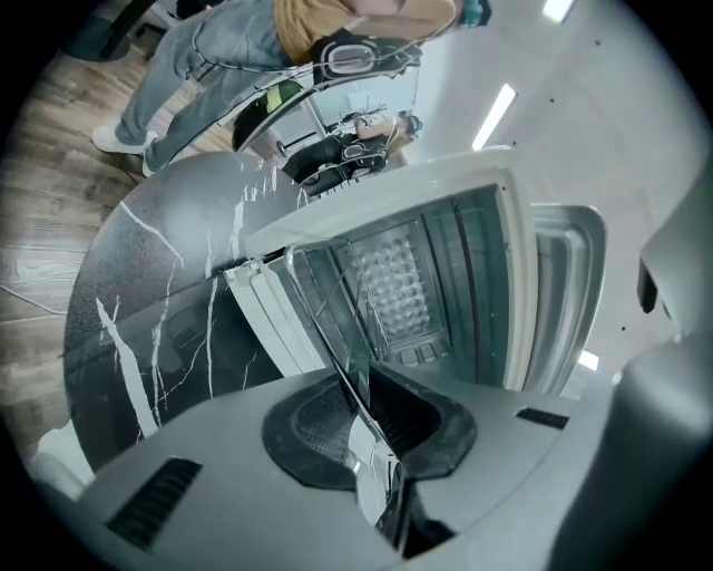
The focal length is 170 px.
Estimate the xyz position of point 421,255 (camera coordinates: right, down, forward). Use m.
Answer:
(0.135, -0.058, 0.356)

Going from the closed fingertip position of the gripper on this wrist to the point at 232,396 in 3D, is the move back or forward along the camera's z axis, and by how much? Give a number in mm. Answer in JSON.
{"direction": "back", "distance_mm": 54}

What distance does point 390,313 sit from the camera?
0.408m

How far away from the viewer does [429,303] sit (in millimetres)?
392

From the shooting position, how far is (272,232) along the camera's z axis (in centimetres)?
12.4

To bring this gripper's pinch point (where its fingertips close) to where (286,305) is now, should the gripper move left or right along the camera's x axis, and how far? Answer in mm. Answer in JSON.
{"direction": "left", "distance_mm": 77}

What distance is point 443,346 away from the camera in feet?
1.206

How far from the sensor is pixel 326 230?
0.123 metres

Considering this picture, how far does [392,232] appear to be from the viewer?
347 millimetres

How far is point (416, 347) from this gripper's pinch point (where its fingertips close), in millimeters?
340

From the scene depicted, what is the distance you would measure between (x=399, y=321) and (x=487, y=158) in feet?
1.227

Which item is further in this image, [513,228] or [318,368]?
[318,368]

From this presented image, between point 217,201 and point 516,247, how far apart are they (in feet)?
0.937

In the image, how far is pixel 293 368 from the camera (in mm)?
136

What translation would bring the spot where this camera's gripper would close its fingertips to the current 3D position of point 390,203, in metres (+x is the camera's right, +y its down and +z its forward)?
(0.014, -0.110, 0.003)

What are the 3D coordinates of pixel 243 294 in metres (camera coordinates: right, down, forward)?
(-0.089, 0.010, 0.113)

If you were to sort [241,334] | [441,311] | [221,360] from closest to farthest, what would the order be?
[221,360] → [241,334] → [441,311]

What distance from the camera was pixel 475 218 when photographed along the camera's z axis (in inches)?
5.81

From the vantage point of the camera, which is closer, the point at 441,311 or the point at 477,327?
the point at 477,327

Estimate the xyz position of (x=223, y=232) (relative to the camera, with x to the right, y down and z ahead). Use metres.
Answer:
(-0.132, -0.048, 0.132)

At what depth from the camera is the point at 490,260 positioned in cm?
14.9

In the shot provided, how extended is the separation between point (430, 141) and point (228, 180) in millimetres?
4261

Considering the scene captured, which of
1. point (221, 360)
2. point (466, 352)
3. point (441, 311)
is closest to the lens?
point (221, 360)

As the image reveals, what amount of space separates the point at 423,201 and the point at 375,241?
0.247 meters

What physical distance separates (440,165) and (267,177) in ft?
0.902

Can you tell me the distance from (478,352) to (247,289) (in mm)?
314

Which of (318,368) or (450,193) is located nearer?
(450,193)
